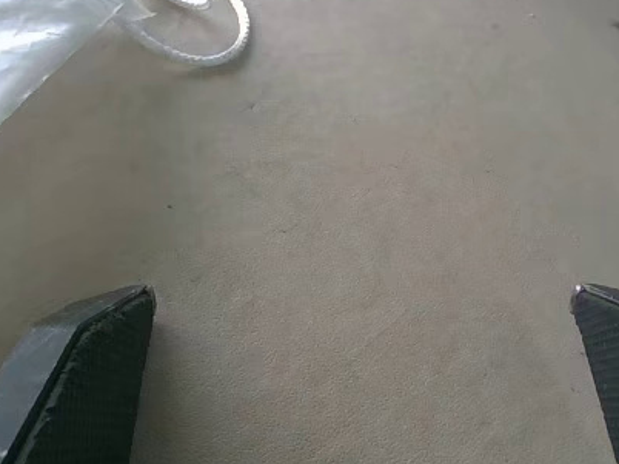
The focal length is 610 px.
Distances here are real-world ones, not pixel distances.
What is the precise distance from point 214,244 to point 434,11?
12.1 cm

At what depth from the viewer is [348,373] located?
10.7cm

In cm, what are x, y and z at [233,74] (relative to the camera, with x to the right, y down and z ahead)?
(-1.8, -3.7, 14.8)

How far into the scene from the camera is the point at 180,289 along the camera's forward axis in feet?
0.36

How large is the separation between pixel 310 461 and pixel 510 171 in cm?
9.5

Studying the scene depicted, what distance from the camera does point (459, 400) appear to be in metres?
0.11

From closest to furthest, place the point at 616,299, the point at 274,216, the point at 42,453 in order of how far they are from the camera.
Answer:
the point at 42,453 < the point at 616,299 < the point at 274,216

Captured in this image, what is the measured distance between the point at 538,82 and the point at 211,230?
0.12 metres

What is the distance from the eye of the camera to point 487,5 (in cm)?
20.9

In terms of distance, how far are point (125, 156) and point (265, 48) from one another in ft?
0.17

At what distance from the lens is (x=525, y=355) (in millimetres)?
119

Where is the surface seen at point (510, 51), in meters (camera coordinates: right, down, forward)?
(0.063, -0.056, 0.195)

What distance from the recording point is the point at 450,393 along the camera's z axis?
0.11 metres

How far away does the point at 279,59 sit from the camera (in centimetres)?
15.7

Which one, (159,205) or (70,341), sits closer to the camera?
(70,341)

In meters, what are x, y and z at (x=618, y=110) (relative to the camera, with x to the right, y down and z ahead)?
(0.096, -0.038, 0.191)

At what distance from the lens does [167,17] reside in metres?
0.15

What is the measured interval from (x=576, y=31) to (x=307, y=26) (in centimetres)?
10.6

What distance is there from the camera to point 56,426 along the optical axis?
64mm

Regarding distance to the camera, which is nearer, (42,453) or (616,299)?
(42,453)

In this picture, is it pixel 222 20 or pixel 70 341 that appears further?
pixel 222 20

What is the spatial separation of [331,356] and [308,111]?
2.53 inches

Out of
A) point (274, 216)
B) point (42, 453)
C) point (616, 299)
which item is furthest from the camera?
point (274, 216)
